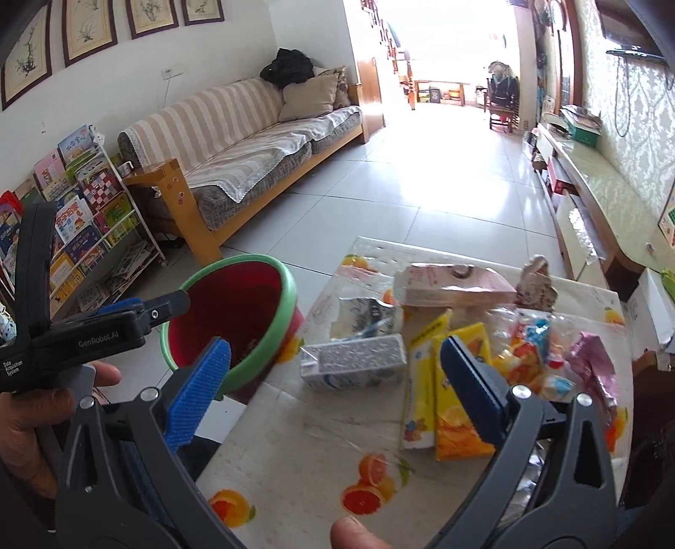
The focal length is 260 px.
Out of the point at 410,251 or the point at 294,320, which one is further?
the point at 410,251

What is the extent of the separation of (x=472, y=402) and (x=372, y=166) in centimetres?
191.7

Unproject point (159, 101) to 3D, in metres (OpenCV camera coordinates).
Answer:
(-1.222, -1.135, 1.219)

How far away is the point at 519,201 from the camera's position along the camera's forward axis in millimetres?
1251

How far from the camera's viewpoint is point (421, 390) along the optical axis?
0.232 m

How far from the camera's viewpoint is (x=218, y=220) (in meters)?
1.066

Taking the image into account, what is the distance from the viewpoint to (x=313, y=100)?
178.7 centimetres

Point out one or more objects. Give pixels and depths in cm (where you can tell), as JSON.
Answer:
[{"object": "table", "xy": [295, 456], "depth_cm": 22.4}, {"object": "pink bag", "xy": [452, 285], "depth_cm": 29.4}, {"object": "bookshelf", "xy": [85, 220]}, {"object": "white-blue carton", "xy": [355, 363], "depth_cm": 25.1}]

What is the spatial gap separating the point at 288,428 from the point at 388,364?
0.138m

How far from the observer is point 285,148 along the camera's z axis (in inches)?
51.93

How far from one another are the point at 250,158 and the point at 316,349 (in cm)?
119.6

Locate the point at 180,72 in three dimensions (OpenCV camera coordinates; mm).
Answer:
(-1147, -1418, 1255)

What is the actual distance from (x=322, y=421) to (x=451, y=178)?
166.8 centimetres

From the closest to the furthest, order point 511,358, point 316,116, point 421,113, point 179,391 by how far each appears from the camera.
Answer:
point 179,391 < point 511,358 < point 316,116 < point 421,113

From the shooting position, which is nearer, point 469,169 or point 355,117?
point 469,169

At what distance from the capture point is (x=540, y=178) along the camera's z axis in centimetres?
129.6

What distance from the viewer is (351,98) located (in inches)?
78.06

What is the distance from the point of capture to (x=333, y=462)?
0.216 metres
